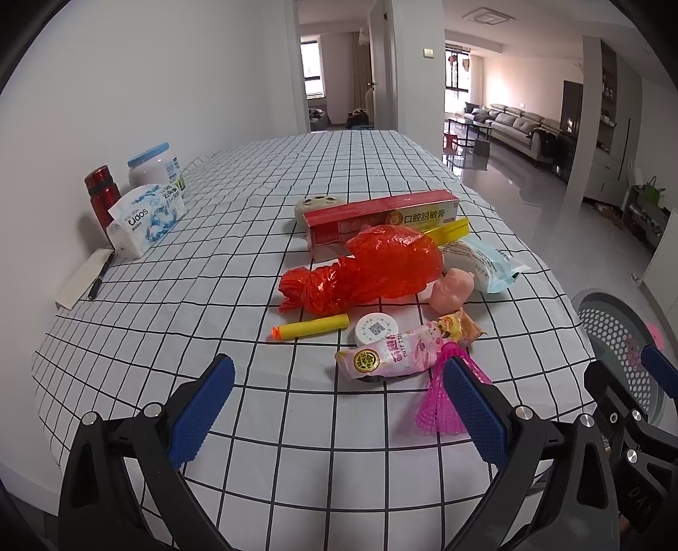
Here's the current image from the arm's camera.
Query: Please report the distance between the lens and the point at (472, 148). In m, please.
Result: approx. 3.58 metres
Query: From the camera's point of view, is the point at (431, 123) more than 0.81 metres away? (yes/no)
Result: yes
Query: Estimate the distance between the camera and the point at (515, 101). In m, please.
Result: approx. 3.64 metres
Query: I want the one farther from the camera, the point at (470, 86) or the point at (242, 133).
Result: the point at (470, 86)
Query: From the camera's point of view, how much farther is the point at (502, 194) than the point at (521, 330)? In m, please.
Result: approx. 1.99 metres
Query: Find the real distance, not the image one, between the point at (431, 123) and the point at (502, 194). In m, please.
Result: approx. 1.07 metres
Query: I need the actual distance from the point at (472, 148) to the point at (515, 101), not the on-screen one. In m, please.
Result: approx. 2.33 metres
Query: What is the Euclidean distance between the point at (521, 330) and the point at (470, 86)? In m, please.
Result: approx. 7.46 metres
